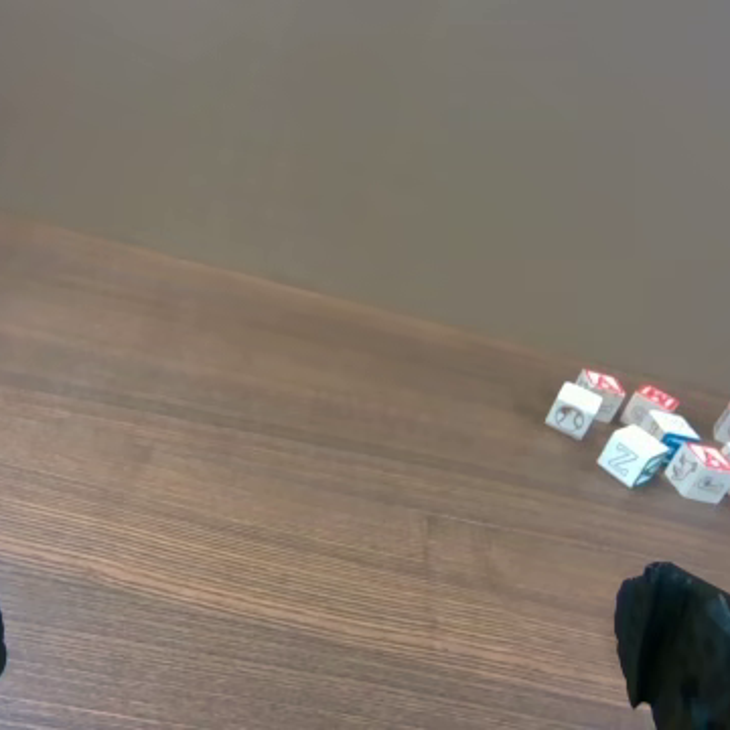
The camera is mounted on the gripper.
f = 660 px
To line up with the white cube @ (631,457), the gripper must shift right.
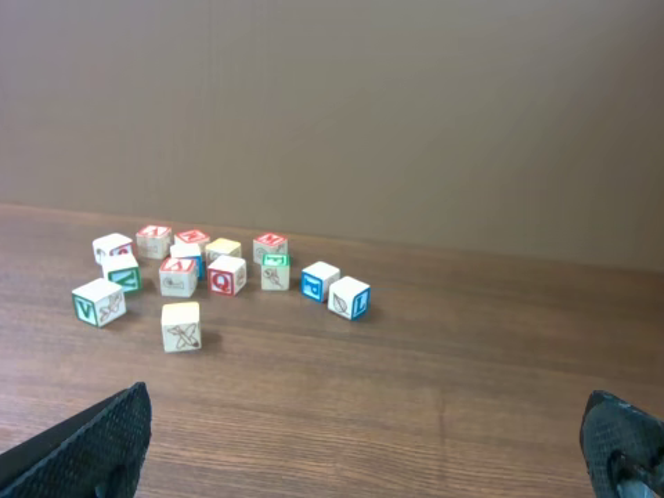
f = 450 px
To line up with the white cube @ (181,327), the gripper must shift left.
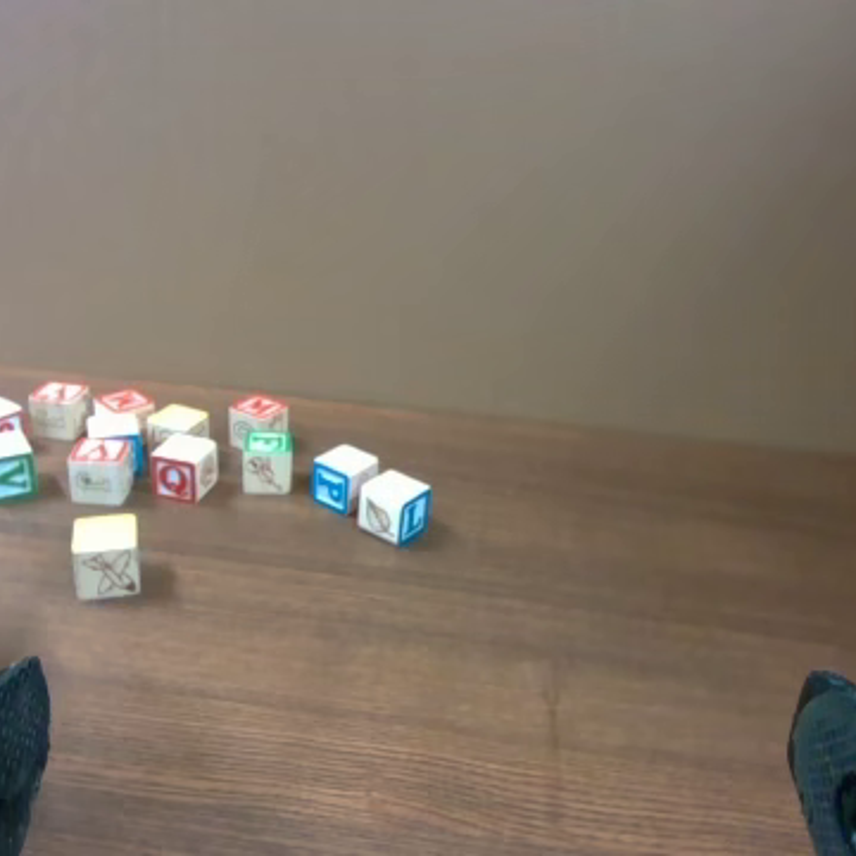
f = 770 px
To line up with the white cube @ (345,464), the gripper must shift left.
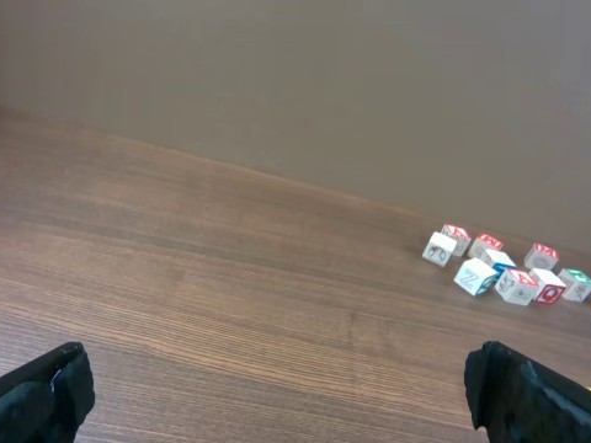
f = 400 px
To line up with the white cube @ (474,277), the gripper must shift right.
